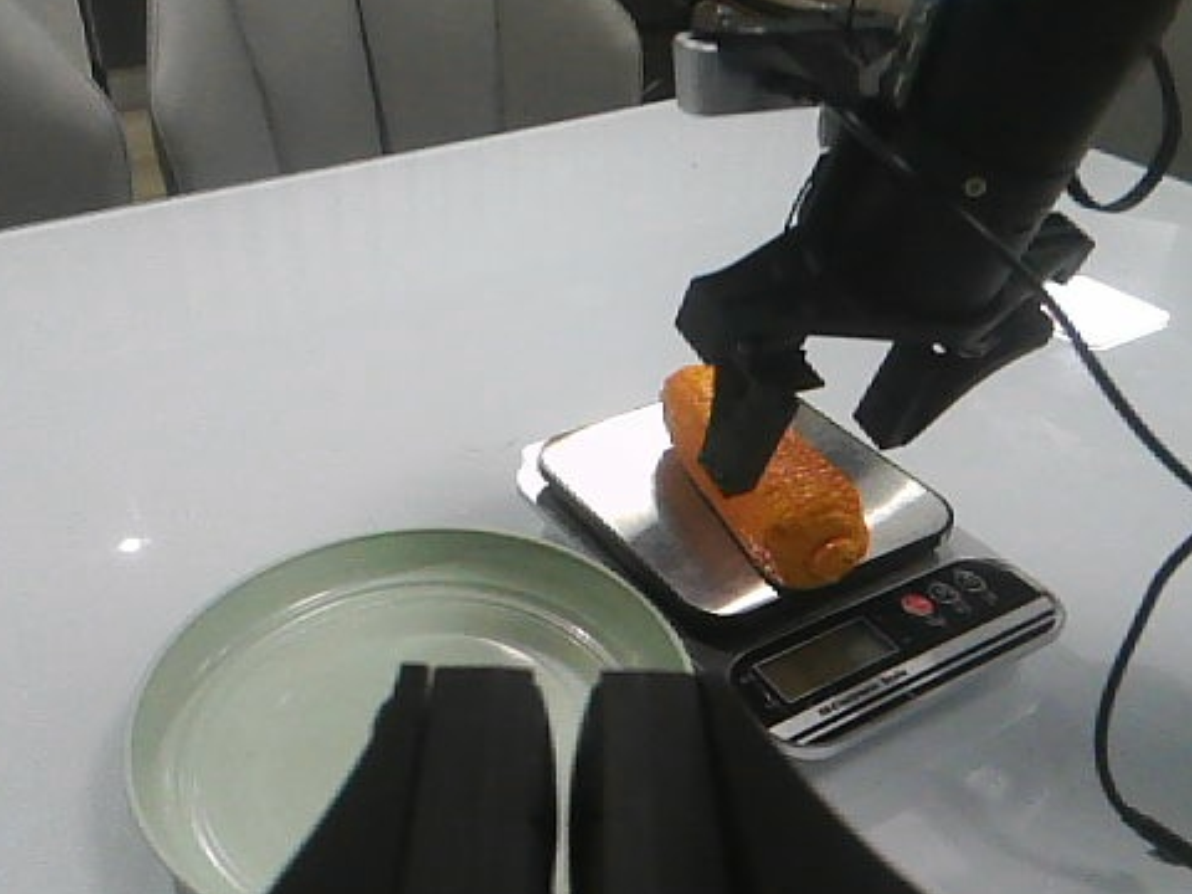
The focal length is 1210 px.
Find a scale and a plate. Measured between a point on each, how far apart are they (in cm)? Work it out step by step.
Scale: pixel (825, 659), depth: about 45.4 cm
Plate: pixel (261, 696), depth: about 45.1 cm
Difference across the image: about 21.0 cm
Depth difference = 45.4 - 45.1 = 0.3 cm
Straight-line distance = sqrt(difference across the image^2 + depth difference^2) = sqrt(21.0^2 + 0.3^2) = 21.0 cm
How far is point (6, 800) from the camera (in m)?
0.42
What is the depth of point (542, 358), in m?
0.68
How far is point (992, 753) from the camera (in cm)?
44.9
